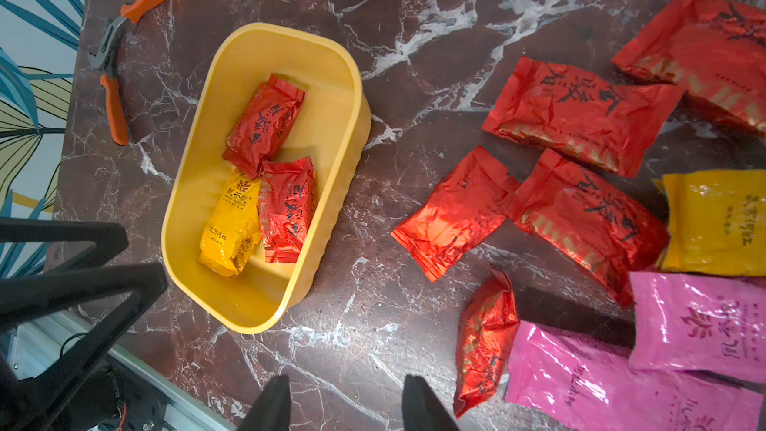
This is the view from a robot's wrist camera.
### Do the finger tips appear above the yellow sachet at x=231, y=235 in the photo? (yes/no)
no

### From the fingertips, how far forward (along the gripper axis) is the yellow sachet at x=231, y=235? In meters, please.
0.195

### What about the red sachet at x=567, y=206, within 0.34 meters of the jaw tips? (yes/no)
yes

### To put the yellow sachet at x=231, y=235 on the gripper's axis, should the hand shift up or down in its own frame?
down

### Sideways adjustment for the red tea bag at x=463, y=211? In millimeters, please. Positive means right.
92

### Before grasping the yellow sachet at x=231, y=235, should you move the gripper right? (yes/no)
no

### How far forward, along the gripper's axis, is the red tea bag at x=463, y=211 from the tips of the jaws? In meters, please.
0.148

